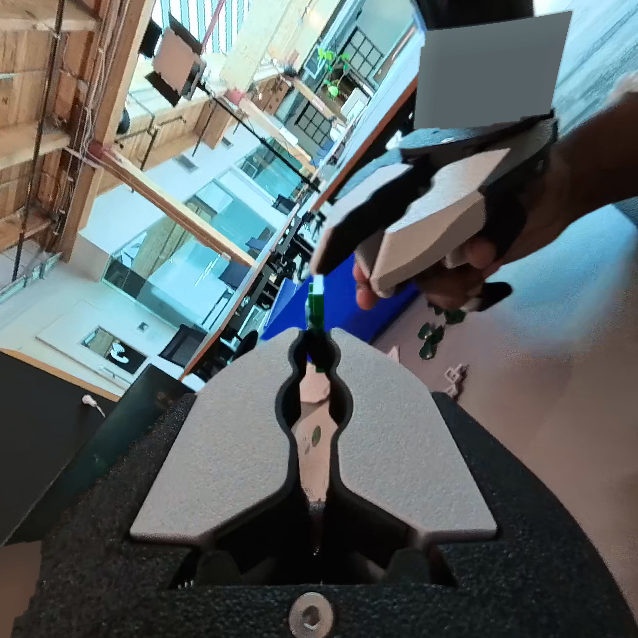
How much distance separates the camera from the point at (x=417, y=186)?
200 millimeters
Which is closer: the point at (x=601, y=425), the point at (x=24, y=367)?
the point at (x=601, y=425)
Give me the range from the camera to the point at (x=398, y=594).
48 millimeters
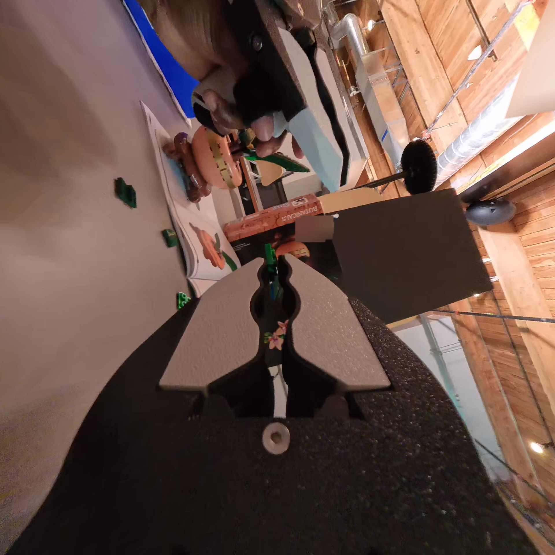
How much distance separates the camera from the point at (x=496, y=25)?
2326 millimeters
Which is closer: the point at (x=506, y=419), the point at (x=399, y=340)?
the point at (x=399, y=340)
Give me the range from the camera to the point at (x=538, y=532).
3306 millimeters
